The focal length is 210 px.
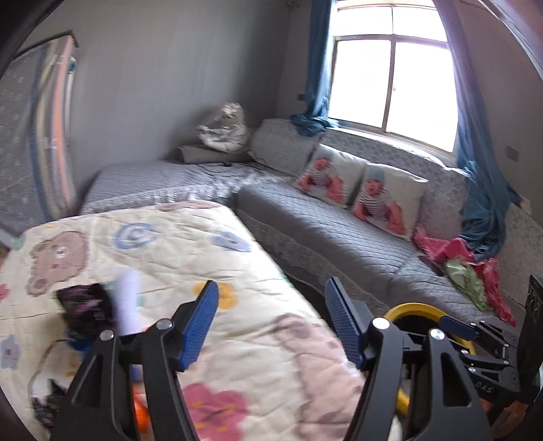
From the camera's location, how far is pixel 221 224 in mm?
486

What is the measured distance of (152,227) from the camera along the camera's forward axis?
0.433 m

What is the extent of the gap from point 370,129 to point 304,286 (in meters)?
1.495

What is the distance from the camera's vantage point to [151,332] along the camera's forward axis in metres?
0.064

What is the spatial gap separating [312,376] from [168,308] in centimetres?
21.4

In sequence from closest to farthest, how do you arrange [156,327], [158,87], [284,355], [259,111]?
1. [156,327]
2. [284,355]
3. [158,87]
4. [259,111]

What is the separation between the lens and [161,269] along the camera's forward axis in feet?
1.067

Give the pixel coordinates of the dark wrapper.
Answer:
(85, 305)

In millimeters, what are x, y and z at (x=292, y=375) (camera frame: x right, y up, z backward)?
(24, -166, -198)

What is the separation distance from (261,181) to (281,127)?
2.669 ft

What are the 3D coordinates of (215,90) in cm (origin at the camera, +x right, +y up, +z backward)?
(-56.7, 141.1, -168.7)

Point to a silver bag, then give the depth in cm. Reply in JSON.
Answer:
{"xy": [224, 129], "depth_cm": 173.1}

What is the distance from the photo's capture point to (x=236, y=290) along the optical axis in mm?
309

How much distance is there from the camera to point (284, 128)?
1.773 meters

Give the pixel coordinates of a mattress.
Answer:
(37, 136)

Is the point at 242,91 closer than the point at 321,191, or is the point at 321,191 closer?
the point at 321,191

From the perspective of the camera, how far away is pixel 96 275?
0.275 metres

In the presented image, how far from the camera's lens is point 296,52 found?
68.46 inches

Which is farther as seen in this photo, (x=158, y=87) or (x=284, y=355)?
(x=158, y=87)

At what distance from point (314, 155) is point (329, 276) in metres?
0.922

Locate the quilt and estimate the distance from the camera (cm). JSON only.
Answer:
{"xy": [170, 258], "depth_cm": 35.3}
